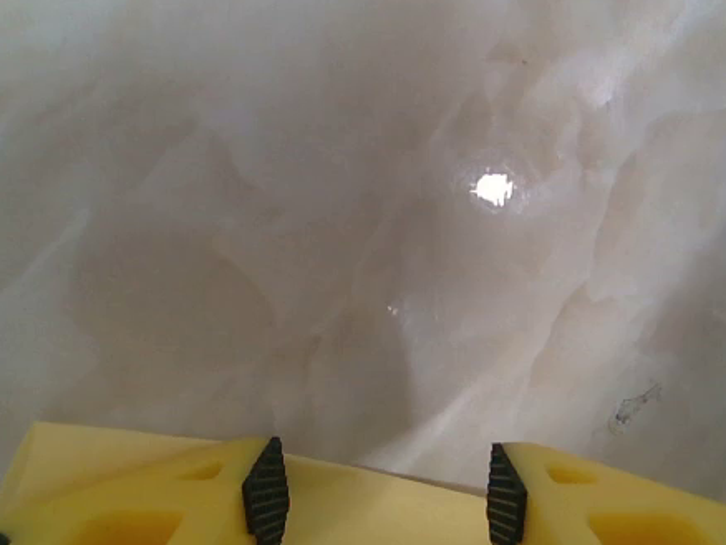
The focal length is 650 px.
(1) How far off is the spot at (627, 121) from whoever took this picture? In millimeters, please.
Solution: 106 millimeters
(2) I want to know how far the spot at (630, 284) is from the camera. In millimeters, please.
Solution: 117 millimeters
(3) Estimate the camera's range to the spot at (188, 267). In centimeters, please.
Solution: 8.3 centimeters
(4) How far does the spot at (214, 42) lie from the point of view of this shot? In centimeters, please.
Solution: 7.7 centimeters
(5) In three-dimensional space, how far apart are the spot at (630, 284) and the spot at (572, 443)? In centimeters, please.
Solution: 3.1 centimeters
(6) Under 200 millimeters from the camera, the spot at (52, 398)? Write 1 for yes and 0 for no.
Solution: 1
